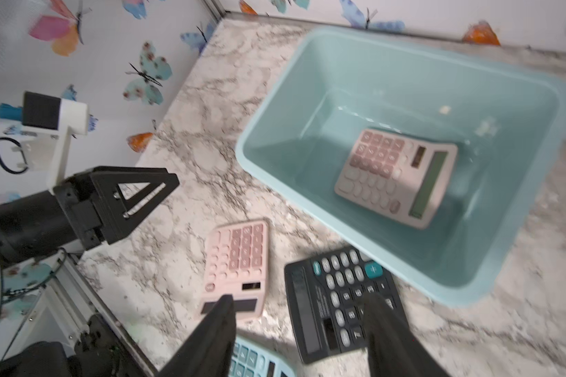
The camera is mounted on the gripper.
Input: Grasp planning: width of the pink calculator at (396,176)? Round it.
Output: around 14 centimeters
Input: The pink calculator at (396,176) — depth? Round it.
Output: around 34 centimeters
